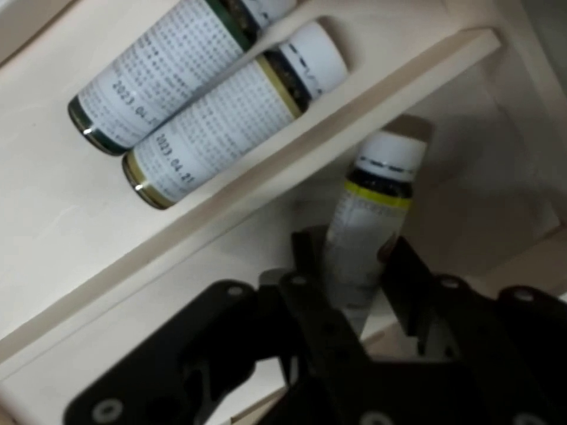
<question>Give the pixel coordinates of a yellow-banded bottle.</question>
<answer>(366, 226)</answer>
